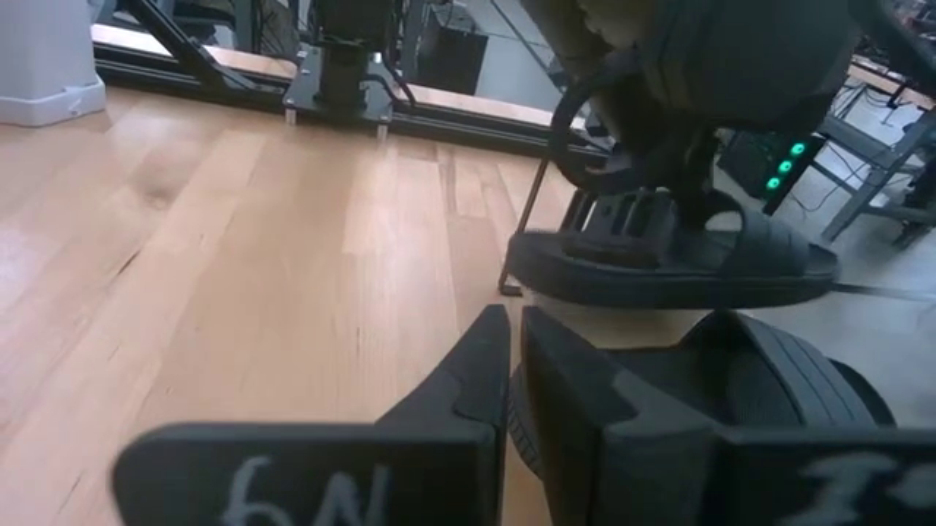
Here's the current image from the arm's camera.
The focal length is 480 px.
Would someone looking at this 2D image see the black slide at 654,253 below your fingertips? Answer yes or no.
no
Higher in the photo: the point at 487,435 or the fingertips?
the fingertips
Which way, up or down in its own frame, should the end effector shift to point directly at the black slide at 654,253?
down
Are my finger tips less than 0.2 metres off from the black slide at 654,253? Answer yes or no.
yes
